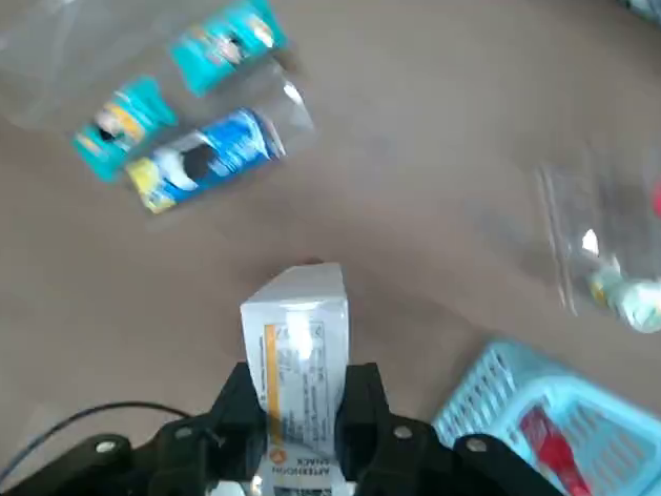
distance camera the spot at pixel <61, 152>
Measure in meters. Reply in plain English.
The distance between the lens and the spot at pixel <61, 152> is 0.608 meters.
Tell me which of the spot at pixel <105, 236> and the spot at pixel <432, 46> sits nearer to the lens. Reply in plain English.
Of the spot at pixel <105, 236> and the spot at pixel <432, 46>, nearest the camera position is the spot at pixel <432, 46>.
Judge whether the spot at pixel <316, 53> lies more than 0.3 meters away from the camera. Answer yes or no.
Yes.
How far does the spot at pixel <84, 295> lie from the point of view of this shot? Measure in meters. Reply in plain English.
The estimated depth of the spot at pixel <84, 295> from the camera is 0.663 meters.
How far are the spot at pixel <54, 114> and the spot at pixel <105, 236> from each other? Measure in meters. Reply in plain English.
The actual distance between the spot at pixel <54, 114> and the spot at pixel <105, 236> is close to 0.191 meters.
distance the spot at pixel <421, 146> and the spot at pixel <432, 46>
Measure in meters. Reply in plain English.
The direct distance between the spot at pixel <421, 146> and the spot at pixel <432, 46> works out to 0.131 meters.
